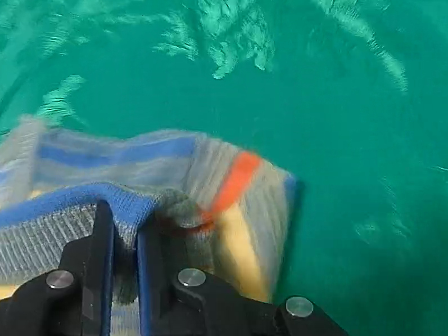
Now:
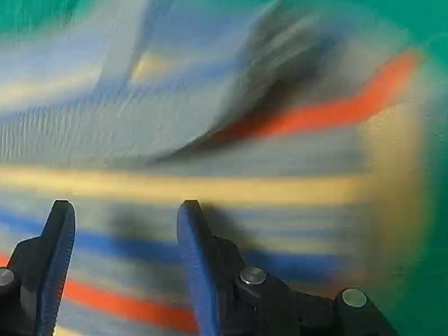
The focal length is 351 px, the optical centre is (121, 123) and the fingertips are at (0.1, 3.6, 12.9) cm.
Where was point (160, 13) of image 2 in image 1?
[50, 151]
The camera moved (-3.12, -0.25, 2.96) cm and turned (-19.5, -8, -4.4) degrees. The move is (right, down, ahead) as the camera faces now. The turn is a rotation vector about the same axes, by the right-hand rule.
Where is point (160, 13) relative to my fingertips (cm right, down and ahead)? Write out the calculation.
Same point in image 1: (50, 151)
Lens distortion: small
With the camera's turn undone = (50, 151) rotated by (19.5, 8, 4.4) degrees = (102, 26)
Shift in x = 102 - 160 = -58 px
Pixels from centre = 102 - 121 = -19 px
Depth = (focal length * move right - pixels from centre * move ahead) / shift = (351 * (-3.12) - (-19) * 2.96) / (-58) = (-1095.12 - (-56.24)) / (-58) = -1038.88 / (-58) = 17.9 cm
Right of the camera ≈ 2.1 cm
Down from the camera ≈ -5.8 cm
From the fingertips = (right, down, depth) - fingertips = (2.1, -5.8, 17.9) - (0.1, 3.6, 12.9) = (2.0, -9.4, 5.0) cm
Between the fingers? no
